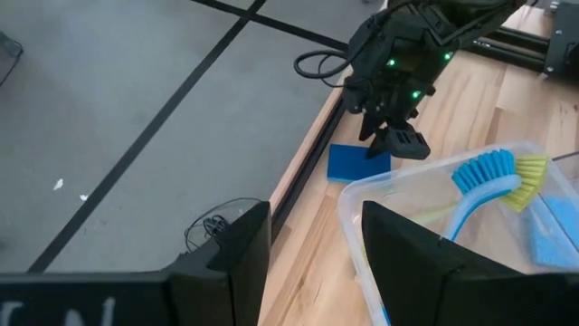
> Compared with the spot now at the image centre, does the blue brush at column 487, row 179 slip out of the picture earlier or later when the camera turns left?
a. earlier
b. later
a.
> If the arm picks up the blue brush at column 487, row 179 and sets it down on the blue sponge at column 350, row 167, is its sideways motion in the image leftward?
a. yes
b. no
a.
